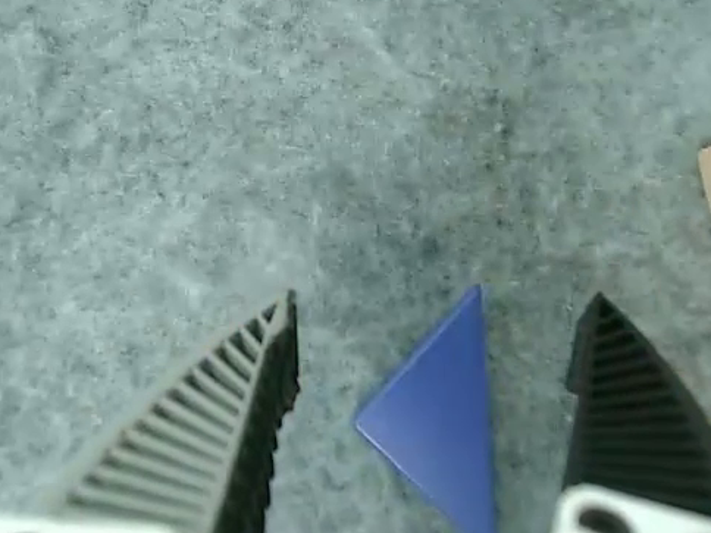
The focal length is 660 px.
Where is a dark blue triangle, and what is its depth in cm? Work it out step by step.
Position in the image: (441, 423)
Endpoints: (359, 430), (491, 421)
Span in the image = sqrt((491 - 359)**2 + (430 - 421)**2) = 132 px
Actual span ~ 3.3 cm
Distance from the camera = focal length * actual span / span in the image = 660 * 3.3 / 132 = 16.5 cm
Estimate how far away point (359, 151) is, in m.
0.182
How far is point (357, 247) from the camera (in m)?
0.178
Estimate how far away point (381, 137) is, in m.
0.182
